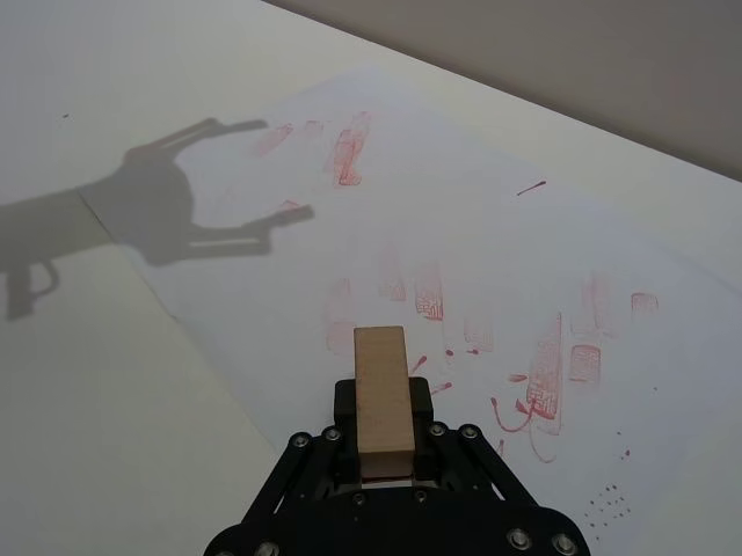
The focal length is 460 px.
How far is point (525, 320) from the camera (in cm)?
21.2
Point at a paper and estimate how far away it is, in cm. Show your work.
Position in the image: (562, 335)
Opposite edges: (186, 175), (675, 469)
Span in the image = √((675 - 186)² + (469 - 175)²) = 571 px
Physical span ≈ 27.9 cm
Depth = focal length × physical span / span in the image = 460 × 27.9 / 571 = 22.5 cm
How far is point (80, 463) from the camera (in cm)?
17.6
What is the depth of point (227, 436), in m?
0.18
